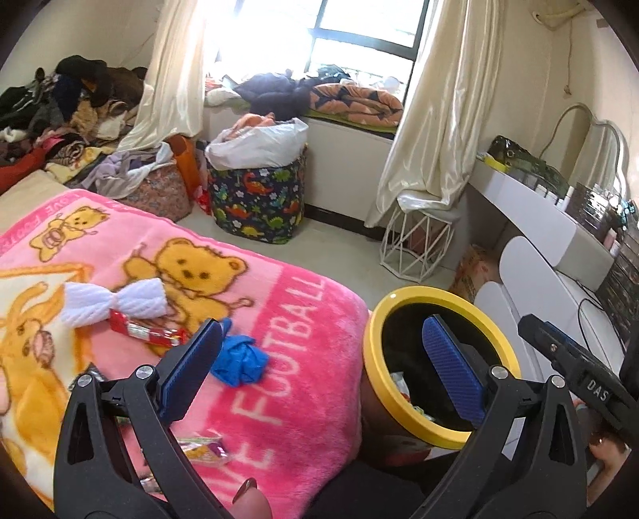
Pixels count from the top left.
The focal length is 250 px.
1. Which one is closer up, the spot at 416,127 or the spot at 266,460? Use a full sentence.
Comparing how far the spot at 416,127 and the spot at 266,460 are from the camera, the nearer is the spot at 266,460.
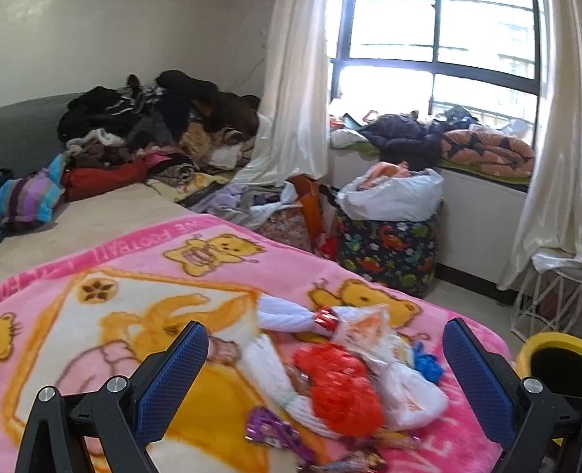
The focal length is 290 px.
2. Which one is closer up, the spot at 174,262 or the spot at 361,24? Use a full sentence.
Comparing how far the spot at 174,262 and the spot at 361,24 are from the camera, the nearer is the spot at 174,262.
